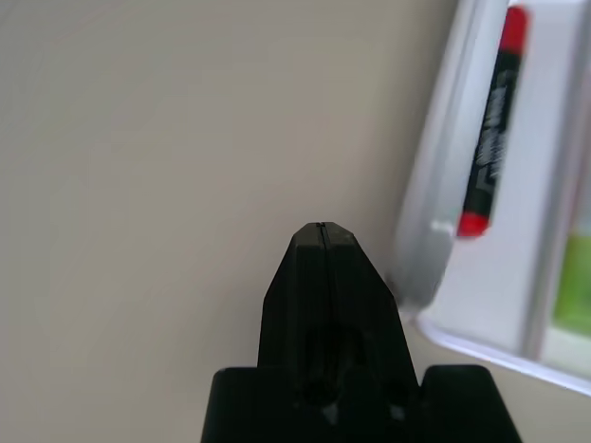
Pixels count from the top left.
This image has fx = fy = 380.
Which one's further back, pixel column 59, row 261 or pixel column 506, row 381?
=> It's pixel column 59, row 261.
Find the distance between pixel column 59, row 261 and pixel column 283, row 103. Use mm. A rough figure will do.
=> Straight line: 164 millimetres.
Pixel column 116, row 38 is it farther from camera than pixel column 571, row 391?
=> yes
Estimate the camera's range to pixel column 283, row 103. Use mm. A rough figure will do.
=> 223 millimetres from the camera.
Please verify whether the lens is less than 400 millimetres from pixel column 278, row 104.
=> yes
